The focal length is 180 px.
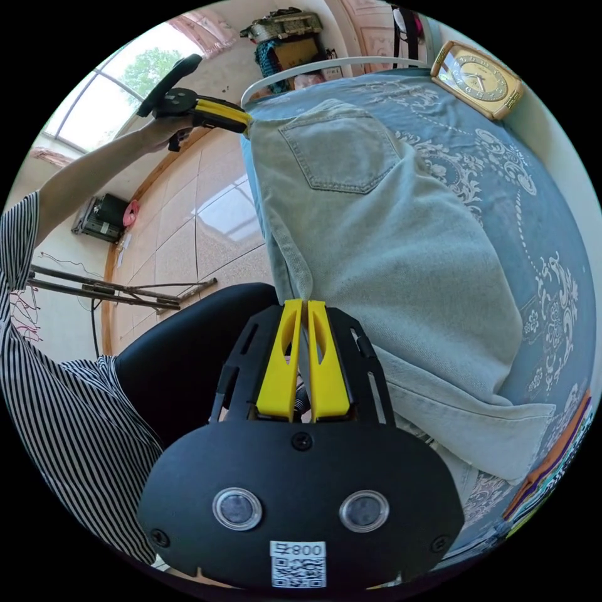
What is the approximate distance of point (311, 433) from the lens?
46 millimetres

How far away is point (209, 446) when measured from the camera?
0.129 feet

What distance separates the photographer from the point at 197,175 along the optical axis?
1.318 metres

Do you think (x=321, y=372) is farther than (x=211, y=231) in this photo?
No

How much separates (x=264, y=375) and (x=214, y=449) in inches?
1.43

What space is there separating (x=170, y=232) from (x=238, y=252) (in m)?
1.000

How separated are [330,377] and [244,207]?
49.93 inches

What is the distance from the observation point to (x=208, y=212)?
1.156 metres

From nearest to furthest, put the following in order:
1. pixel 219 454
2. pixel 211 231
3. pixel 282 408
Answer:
pixel 219 454 → pixel 282 408 → pixel 211 231

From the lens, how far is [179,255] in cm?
120.5

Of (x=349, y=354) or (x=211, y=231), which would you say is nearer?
(x=349, y=354)

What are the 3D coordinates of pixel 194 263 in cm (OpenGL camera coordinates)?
(-82.0, 32.4, -113.1)

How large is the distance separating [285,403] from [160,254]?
1.944 meters

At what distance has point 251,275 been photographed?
0.952 m

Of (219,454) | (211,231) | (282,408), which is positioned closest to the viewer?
(219,454)

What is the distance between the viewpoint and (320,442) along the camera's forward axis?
0.044 m

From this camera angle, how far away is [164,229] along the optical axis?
136.5cm

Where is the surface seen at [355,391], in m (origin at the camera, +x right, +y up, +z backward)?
(0.021, -0.034, -0.065)

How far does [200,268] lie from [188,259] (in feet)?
0.644

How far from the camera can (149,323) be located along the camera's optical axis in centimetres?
123.9

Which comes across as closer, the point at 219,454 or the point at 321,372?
the point at 219,454

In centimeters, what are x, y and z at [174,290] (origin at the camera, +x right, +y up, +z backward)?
(-99.3, 12.8, -112.5)
